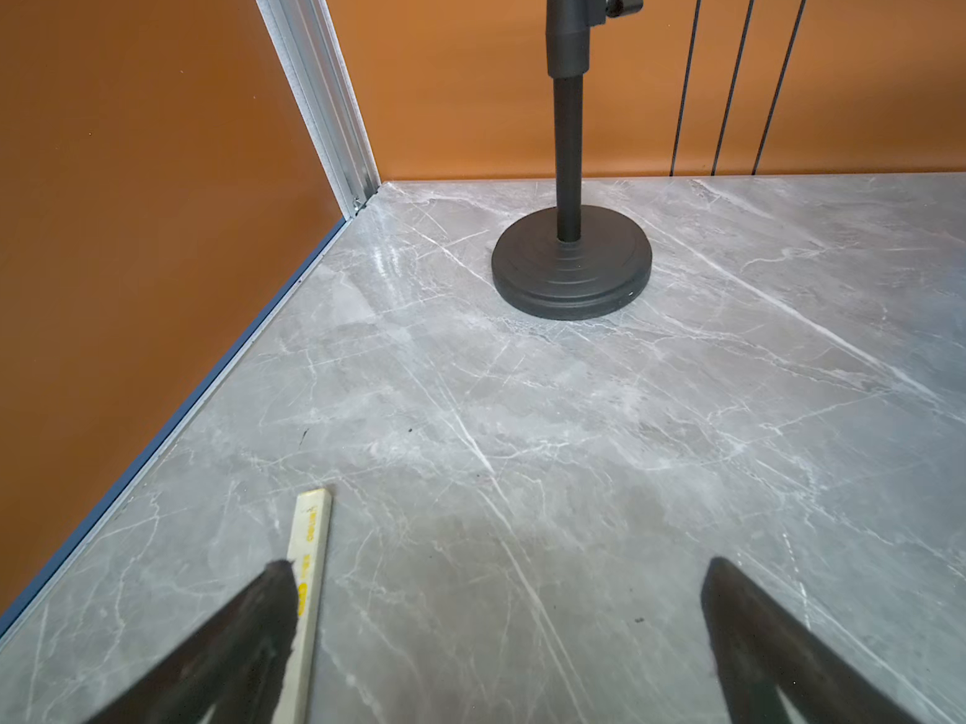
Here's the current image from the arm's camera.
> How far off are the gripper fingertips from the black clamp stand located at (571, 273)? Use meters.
0.202
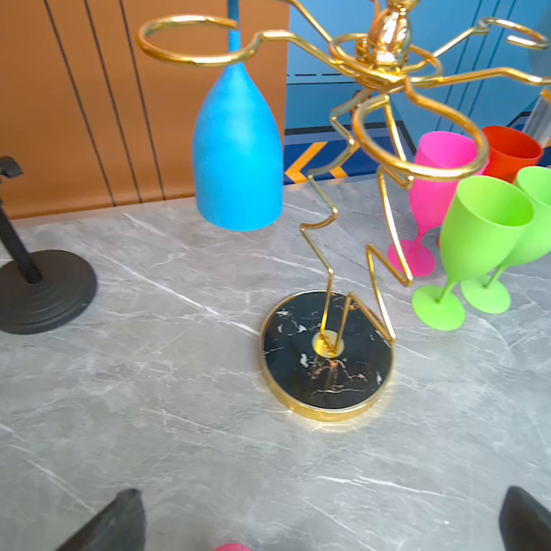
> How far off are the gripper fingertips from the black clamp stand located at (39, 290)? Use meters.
0.449
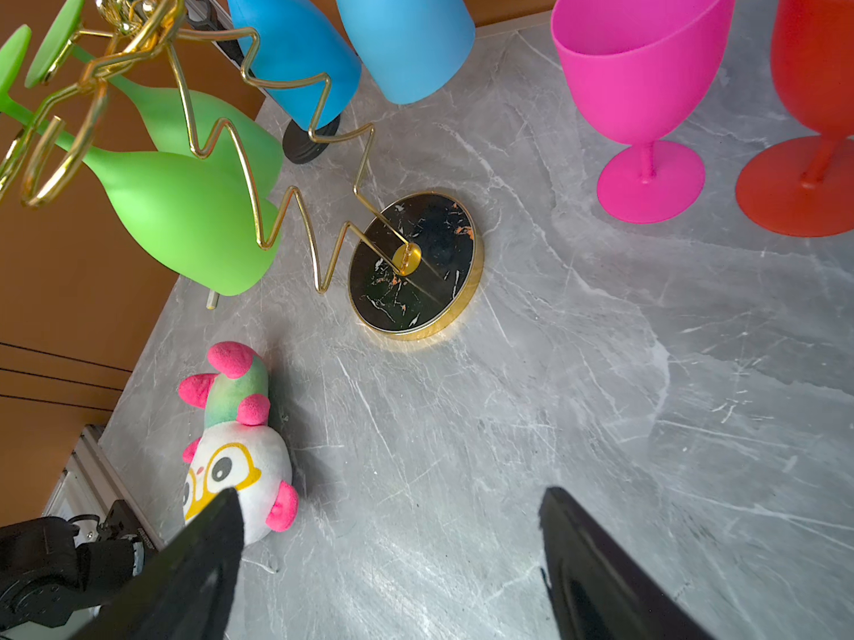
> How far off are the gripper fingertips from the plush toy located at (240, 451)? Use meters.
0.323
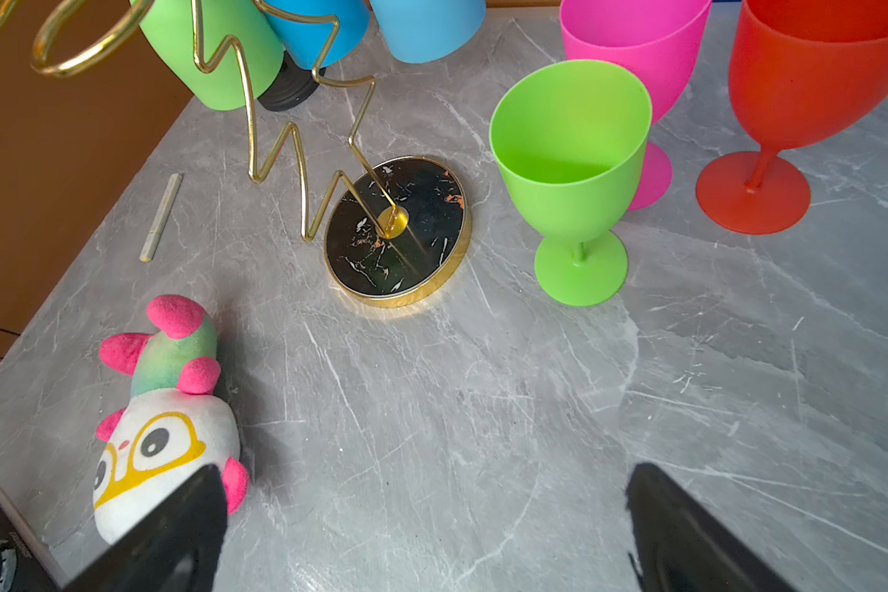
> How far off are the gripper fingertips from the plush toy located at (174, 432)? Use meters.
0.329
